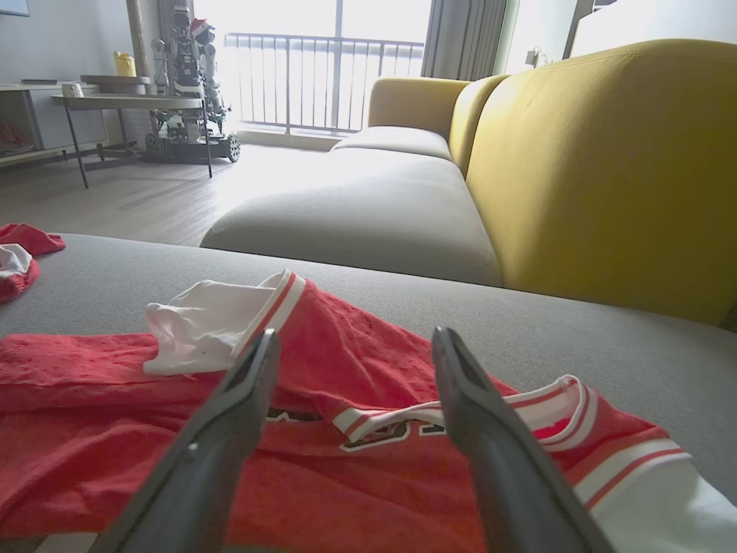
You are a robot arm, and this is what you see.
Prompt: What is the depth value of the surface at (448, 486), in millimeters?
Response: 194mm

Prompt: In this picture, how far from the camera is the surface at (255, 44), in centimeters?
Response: 341cm

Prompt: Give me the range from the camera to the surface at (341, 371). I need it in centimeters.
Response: 23cm

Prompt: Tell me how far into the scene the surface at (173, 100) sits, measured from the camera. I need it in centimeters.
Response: 216cm

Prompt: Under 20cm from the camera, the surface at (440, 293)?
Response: Nope

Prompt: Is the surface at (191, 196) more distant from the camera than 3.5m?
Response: Nope

